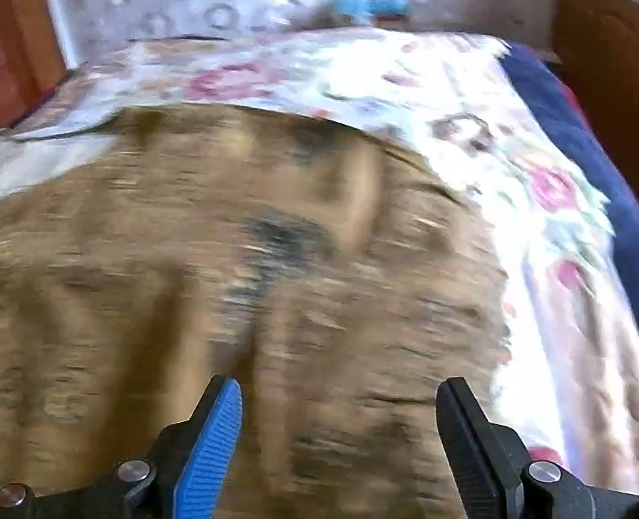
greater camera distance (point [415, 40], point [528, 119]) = point [415, 40]
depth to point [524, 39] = 1747 mm
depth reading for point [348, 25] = 1624 mm
